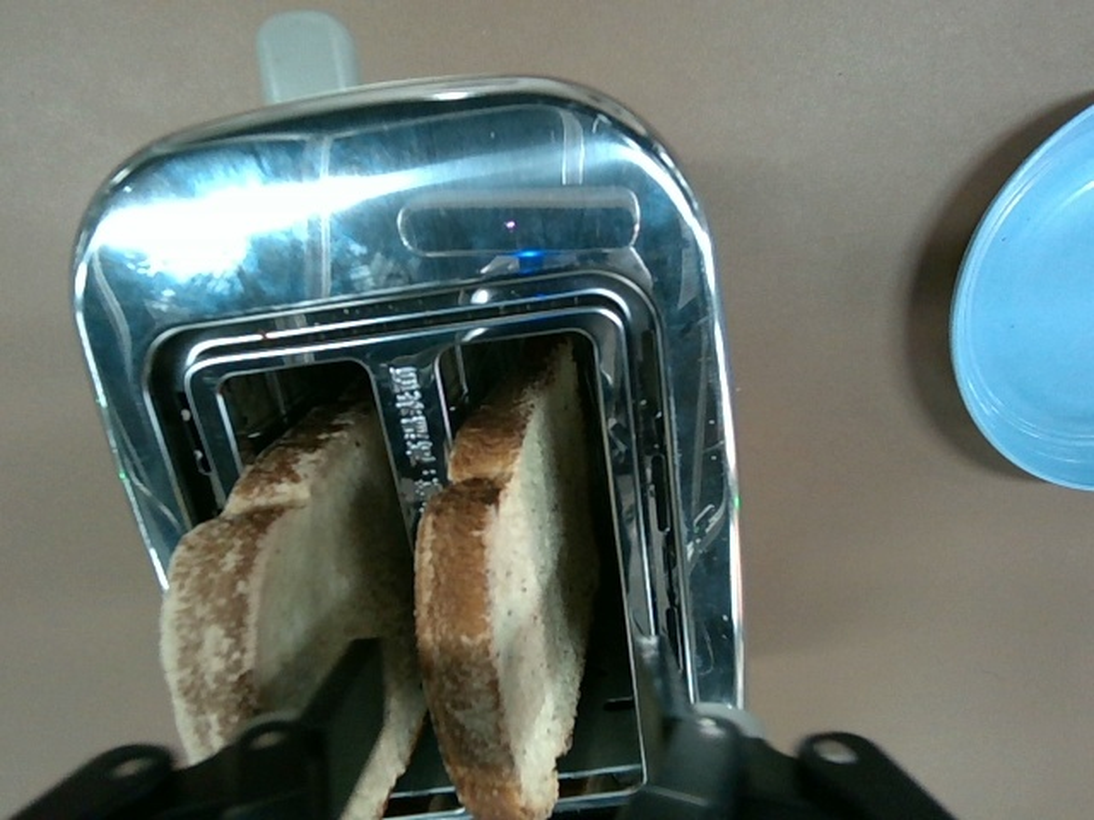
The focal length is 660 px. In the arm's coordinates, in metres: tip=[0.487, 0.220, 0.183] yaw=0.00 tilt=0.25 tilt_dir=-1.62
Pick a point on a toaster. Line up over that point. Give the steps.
Toaster: pixel (385, 238)
Where the gripper would land: (510, 667)
Gap right in the picture ≈ -0.024 m
Gap up in the picture ≈ 0.103 m
Picture right, in the arm's axes = (cos(yaw), sin(yaw)) = (cos(0.00), sin(0.00)) = (1.000, 0.000)
Picture up, in the arm's axes = (-sin(yaw), cos(yaw)) = (0.000, 1.000)
Move = gap right × picture right + gap up × picture up = -0.024 × (1.000, 0.000) + 0.103 × (0.000, 1.000) = (-0.024, 0.103) m
Goal = tip + move = (0.487, 0.220) + (-0.024, 0.103) = (0.463, 0.323) m
Length of the move = √((-0.024)² + 0.103²) = 0.106 m
Lined up already (within 0.02 m)? 0.106 ≥ 0.02, so no
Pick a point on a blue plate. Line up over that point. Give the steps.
Blue plate: pixel (1023, 299)
Where the gripper would land: (510, 667)
Gap right in the picture ≈ 0.239 m
Gap up in the picture ≈ 0.057 m
Picture right, in the arm's axes = (cos(yaw), sin(yaw)) = (cos(0.00), sin(0.00)) = (1.000, 0.000)
Picture up, in the arm's axes = (-sin(yaw), cos(yaw)) = (0.000, 1.000)
Move = gap right × picture right + gap up × picture up = 0.239 × (1.000, 0.000) + 0.057 × (0.000, 1.000) = (0.239, 0.057) m
Goal = tip + move = (0.487, 0.220) + (0.239, 0.057) = (0.726, 0.277) m
Length of the move = √(0.239² + 0.057²) = 0.246 m
Lined up already (within 0.02 m)? 0.246 ≥ 0.02, so no
